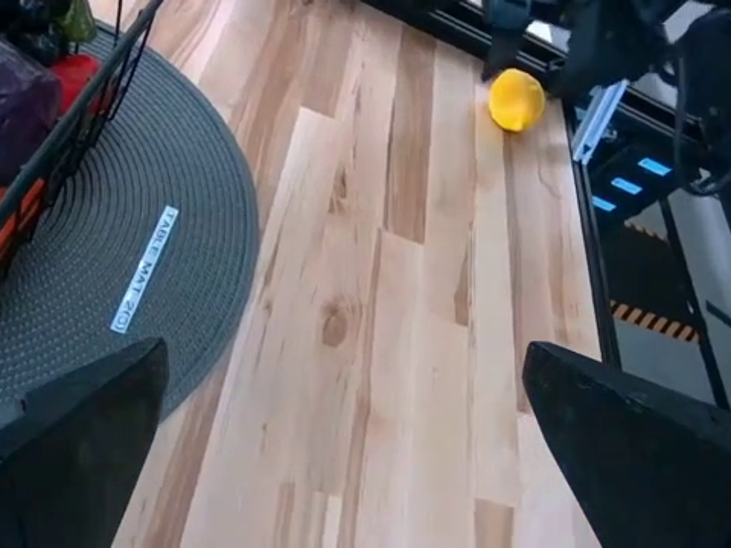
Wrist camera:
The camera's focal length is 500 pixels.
Using clock directions with 12 straight ahead, is the yellow toy lemon nearer 3 o'clock or 9 o'clock for someone behind the camera facing the same way?

3 o'clock

Would lifting the yellow toy lemon straight up in the picture leave it on the left side of the image?

no

